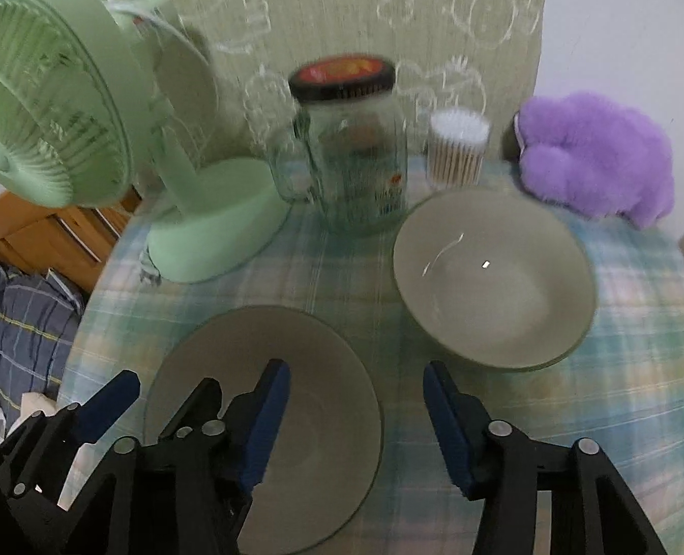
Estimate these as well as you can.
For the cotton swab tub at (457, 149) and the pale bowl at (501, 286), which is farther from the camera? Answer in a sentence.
Comparing the pale bowl at (501, 286) and the cotton swab tub at (457, 149), the more distant object is the cotton swab tub.
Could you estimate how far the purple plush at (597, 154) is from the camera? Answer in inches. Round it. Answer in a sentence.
The scene depth at the purple plush at (597, 154) is 8 inches.
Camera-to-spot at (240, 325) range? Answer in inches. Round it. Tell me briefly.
The depth of the spot at (240, 325) is 6 inches.
